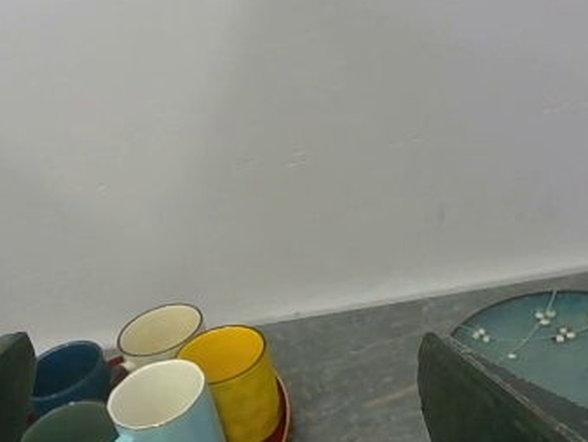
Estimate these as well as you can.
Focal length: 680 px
In camera coordinates, the teal plate at pixel x=541, y=331 has a depth of 26.4 inches.
In the depth comparison of the spot at pixel x=302, y=184 and the spot at pixel x=494, y=439, the closer one is the spot at pixel x=494, y=439.
The spot at pixel x=229, y=191 has a depth from the camera of 30.6 inches.
The z-distance from the camera to the spot at pixel x=341, y=381 is 26.8 inches.
The depth of the spot at pixel x=278, y=137 is 29.5 inches.
Looking through the camera, the spot at pixel x=520, y=53 is about 27.8 inches away.
The actual distance between the teal plate at pixel x=541, y=331 and the spot at pixel x=229, y=191 is close to 14.0 inches.
The distance separating the spot at pixel x=339, y=91 and the spot at pixel x=520, y=53 is roughly 7.1 inches.
